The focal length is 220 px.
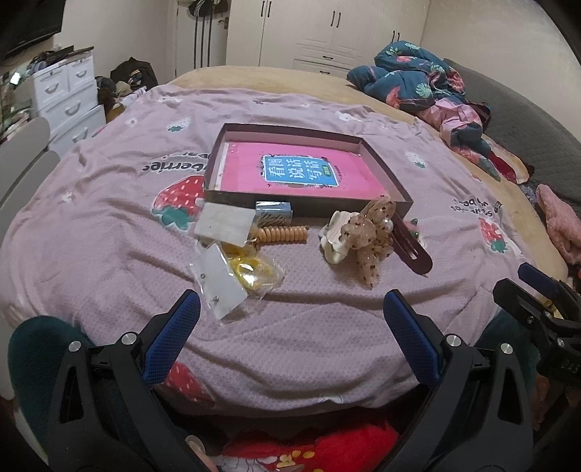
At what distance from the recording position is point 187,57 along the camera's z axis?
224.4cm

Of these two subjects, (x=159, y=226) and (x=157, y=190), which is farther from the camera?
(x=157, y=190)

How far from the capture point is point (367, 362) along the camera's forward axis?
0.608 feet

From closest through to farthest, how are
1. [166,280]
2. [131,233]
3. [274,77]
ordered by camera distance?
[166,280], [131,233], [274,77]

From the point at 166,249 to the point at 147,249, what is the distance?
2.5 centimetres

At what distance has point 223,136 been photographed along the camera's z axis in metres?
0.389

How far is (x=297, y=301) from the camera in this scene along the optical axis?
0.705ft

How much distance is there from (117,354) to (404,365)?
25.5 centimetres

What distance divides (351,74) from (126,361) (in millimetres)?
1687

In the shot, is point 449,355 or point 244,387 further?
point 244,387

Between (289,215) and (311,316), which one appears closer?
(311,316)

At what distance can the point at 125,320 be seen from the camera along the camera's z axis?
162 millimetres

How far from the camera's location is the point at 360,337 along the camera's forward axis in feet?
0.663

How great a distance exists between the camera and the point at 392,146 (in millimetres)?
514

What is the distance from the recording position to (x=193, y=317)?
0.100m

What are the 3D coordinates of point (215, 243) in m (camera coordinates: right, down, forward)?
(-0.073, 0.012, 0.212)

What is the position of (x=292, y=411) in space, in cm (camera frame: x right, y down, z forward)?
(0.2, 18.0, 17.1)

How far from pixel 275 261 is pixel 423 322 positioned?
0.182m

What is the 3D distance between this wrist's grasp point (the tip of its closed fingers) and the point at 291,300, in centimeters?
9.0

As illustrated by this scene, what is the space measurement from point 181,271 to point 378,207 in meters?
0.229

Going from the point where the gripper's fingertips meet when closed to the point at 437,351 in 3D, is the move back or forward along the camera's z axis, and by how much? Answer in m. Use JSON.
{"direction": "back", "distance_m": 0.071}

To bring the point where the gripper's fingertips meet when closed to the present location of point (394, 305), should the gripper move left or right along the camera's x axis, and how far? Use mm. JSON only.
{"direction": "right", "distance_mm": 51}

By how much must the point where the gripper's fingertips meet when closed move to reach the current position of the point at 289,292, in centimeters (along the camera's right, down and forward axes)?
(-0.1, 2.5, 8.4)

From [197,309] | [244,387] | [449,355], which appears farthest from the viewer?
[244,387]

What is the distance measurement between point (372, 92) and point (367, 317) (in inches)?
54.30

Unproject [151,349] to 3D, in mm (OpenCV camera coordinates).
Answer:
(-50, 42, 61)

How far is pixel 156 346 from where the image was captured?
6.3 centimetres
